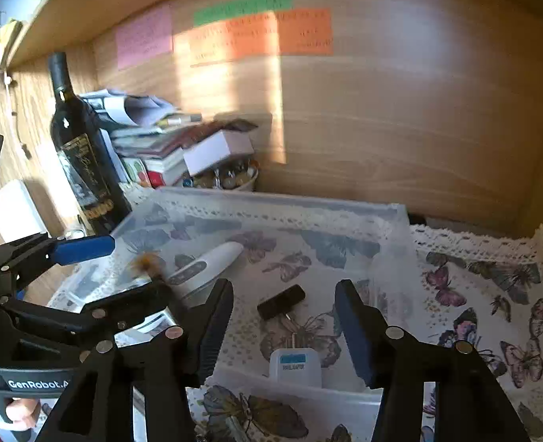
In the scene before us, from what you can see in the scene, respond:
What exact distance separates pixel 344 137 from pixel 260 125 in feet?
0.382

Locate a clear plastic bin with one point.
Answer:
[392,213]

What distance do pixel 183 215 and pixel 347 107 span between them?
9.78 inches

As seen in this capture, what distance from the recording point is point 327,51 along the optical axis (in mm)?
233

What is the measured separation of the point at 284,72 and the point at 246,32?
0.257 feet

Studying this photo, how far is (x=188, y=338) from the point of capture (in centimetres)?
7.2

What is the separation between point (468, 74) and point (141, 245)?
0.450m

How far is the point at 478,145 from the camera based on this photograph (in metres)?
0.218

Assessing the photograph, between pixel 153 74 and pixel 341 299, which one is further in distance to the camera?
pixel 153 74

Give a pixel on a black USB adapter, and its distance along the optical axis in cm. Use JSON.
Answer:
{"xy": [281, 301], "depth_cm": 20.3}

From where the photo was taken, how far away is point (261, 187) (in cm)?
38.1

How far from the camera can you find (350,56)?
228 mm

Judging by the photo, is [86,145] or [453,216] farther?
[453,216]

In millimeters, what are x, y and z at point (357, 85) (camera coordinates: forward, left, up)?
(247, -100, 162)

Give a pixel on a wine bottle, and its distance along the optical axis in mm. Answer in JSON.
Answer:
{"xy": [79, 154], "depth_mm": 228}

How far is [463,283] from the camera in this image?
191 millimetres

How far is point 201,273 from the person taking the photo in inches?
8.63

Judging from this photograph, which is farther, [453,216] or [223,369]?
[453,216]

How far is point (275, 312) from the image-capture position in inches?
7.88

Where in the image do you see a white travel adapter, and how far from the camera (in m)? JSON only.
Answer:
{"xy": [295, 366], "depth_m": 0.127}

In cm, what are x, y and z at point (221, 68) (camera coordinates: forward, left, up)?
(28.9, 7.2, 21.2)
